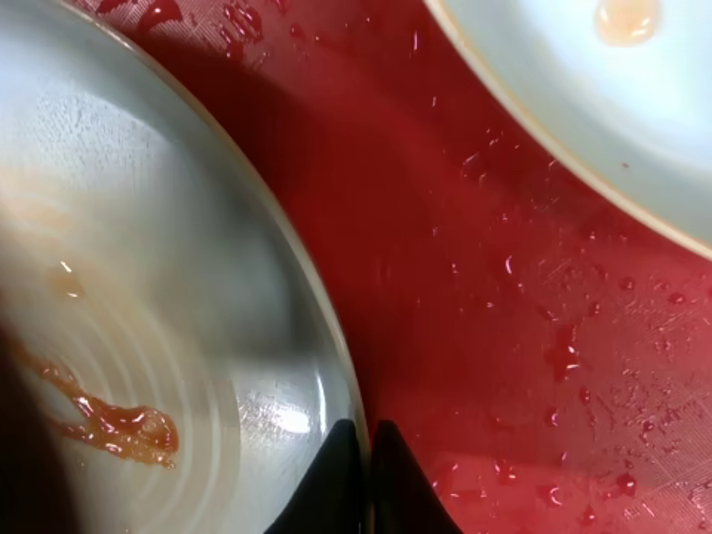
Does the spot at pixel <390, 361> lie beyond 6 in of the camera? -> no
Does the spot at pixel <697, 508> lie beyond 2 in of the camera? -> yes
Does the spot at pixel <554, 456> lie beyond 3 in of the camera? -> yes
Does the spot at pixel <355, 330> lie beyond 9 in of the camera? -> no
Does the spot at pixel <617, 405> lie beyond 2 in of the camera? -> yes
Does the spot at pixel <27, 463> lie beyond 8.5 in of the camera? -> no
